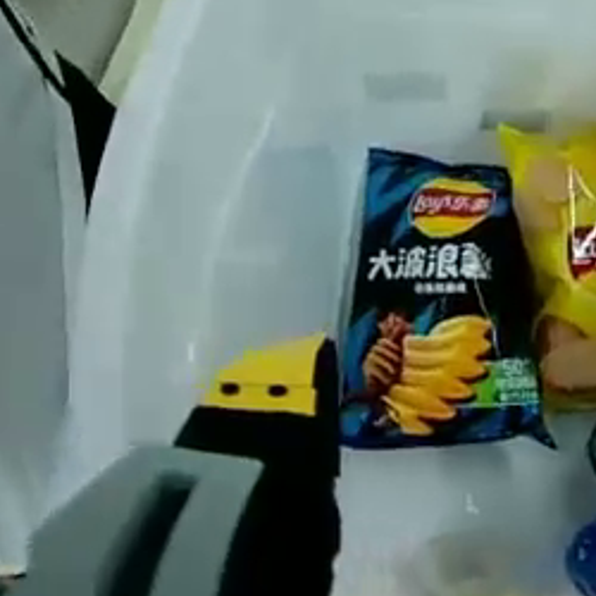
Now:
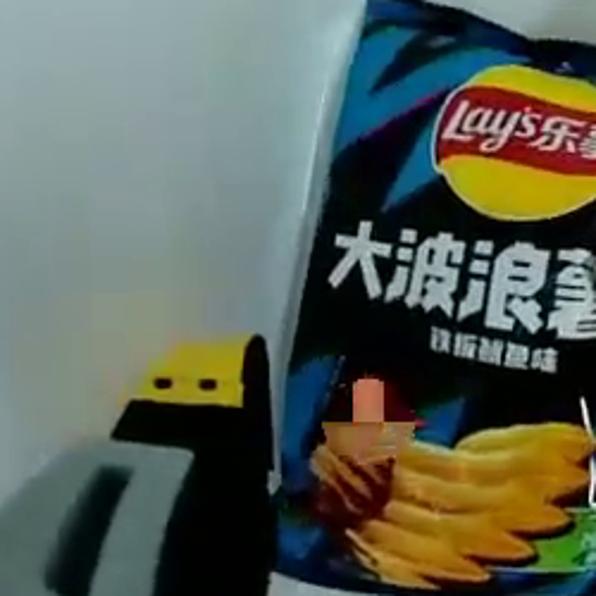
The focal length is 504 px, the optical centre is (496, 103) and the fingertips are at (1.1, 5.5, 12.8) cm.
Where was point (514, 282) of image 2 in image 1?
[446, 259]
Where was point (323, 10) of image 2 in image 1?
[349, 158]
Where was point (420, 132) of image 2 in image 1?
[403, 210]
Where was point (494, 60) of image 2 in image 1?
[433, 176]
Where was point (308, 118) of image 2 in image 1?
[349, 203]
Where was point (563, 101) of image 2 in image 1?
[463, 190]
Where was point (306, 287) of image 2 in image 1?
[356, 281]
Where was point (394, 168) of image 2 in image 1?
[393, 226]
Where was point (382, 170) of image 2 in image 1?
[388, 228]
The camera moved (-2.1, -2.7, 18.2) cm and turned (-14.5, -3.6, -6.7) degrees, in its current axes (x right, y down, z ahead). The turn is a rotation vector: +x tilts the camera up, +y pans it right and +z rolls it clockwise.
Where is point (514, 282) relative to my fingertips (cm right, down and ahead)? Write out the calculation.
In image 1: (446, 259)
Lens distortion: small
Without the rotation = (446, 259) rotated by (14.5, 3.6, 6.7) degrees = (470, 122)
Disparity in y = 122 - 282 = -160 px
Pixels from centre = 122 - 103 = 19 px
Depth = (focal length * move down - pixels from centre * move ahead) / disparity = (504 * (-2.7) - 19 * 18.2) / (-160) = (-1360.8 - 345.8) / (-160) = -1706.6 / (-160) = 10.7 cm
Right of the camera ~ 0.4 cm
Down from the camera ~ 4.0 cm
Offset = (right, down, depth) - fingertips = (0.4, 4.0, 10.7) - (1.1, 5.5, 12.8) = (-0.7, -1.5, -2.1) cm
Between the fingers? maybe
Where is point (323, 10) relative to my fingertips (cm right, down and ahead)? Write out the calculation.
In image 1: (349, 158)
Lens distortion: small
Without the rotation = (349, 158) rotated by (14.5, 3.6, 6.7) degrees = (384, 14)
Disparity in x = 384 - 323 = 61 px
Pixels from centre = 384 - 496 = -112 px
Depth = (focal length * move right - pixels from centre * move ahead) / disparity = (504 * (-2.1) - (-112) * 18.2) / 61 = (-1058.4 - (-2038.4)) / 61 = 980 / 61 = 16.1 cm
Right of the camera ~ -5.8 cm
Down from the camera ~ -3.1 cm
Offset = (right, down, depth) - fingertips = (-5.8, -3.1, 16.1) - (1.1, 5.5, 12.8) = (-6.9, -8.6, 3.3) cm
Between the fingers? no
